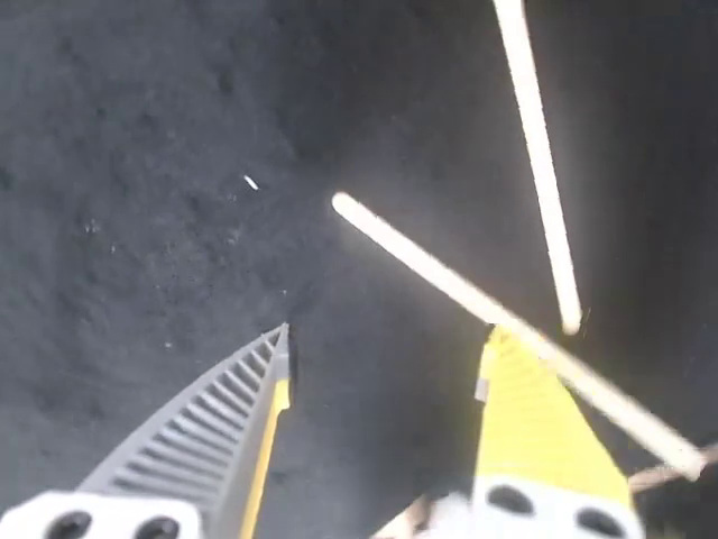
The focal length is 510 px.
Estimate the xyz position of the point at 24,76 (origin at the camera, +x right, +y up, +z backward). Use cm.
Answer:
(-8.8, 5.1, -14.0)

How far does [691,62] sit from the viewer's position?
5.79 inches

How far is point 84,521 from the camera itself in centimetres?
6.8

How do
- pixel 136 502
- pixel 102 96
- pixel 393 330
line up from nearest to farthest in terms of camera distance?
pixel 136 502 < pixel 102 96 < pixel 393 330

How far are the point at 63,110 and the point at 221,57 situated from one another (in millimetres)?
47

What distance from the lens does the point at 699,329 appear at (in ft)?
0.61

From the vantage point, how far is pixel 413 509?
0.22m

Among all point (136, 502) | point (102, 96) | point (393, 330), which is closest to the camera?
point (136, 502)

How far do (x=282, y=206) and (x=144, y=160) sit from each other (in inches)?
1.67

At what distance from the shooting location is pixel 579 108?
5.94 inches

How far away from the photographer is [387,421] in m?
0.20

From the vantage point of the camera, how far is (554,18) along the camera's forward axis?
5.53 inches

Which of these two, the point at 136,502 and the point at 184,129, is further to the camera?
the point at 184,129

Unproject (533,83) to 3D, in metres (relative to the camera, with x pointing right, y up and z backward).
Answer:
(0.054, 0.051, -0.147)

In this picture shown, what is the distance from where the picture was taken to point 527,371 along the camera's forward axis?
10.8 centimetres

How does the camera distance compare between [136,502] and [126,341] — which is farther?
[126,341]

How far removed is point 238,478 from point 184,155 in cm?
10.0

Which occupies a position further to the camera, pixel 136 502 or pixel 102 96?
pixel 102 96

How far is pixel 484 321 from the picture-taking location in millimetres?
180

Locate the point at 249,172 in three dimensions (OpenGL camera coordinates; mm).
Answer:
(-29, 27, -155)

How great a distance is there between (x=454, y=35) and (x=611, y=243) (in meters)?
0.09

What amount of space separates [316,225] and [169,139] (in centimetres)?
5.0

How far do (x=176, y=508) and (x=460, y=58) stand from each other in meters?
0.13
